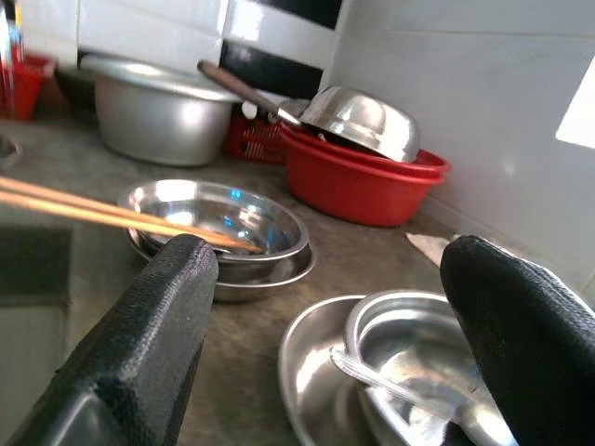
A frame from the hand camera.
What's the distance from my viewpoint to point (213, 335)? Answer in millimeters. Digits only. 253
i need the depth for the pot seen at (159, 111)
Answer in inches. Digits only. 20
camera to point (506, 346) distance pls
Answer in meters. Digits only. 0.08
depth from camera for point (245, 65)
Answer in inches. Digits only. 35
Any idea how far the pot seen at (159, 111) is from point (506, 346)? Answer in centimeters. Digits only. 52
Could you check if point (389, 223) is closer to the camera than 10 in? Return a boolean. False
